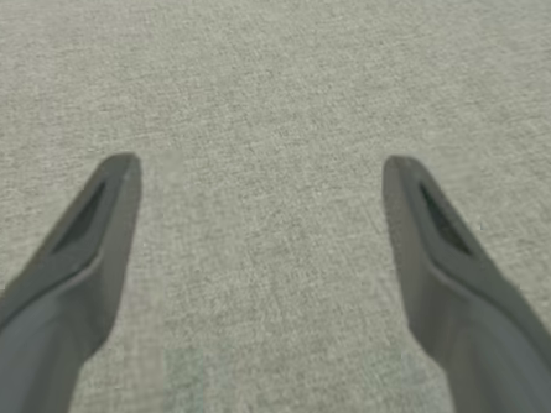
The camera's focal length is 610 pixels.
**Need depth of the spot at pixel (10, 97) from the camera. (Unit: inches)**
Its depth is about 8.1 inches.

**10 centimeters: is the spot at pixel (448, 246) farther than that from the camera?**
no

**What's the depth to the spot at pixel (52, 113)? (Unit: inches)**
Roughly 7.8 inches from the viewpoint.

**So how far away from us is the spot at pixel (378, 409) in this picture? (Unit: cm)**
That's 13.5 centimeters.

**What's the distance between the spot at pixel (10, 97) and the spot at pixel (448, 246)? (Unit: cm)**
They're about 17.4 centimeters apart.

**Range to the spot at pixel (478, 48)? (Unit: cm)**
23.1 centimeters from the camera.

